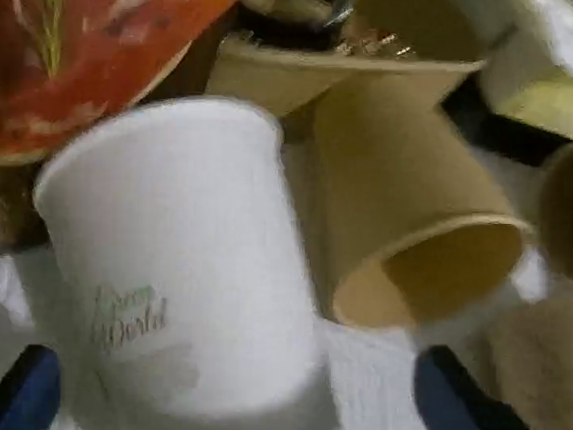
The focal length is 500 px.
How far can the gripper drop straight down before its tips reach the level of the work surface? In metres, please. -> Roughly 0.032 m
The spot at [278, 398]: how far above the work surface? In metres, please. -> Roughly 0.052 m
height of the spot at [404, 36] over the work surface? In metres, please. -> Roughly 0.029 m
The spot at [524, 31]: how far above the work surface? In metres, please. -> Roughly 0.082 m
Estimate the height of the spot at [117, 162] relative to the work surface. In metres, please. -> Roughly 0.060 m
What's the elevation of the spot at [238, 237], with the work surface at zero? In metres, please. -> Roughly 0.059 m
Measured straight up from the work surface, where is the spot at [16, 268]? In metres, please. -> Roughly 0.000 m
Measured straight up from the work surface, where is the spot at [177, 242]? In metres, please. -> Roughly 0.058 m
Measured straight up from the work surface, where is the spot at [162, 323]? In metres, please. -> Roughly 0.050 m
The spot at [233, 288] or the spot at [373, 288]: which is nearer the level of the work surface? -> The spot at [373, 288]
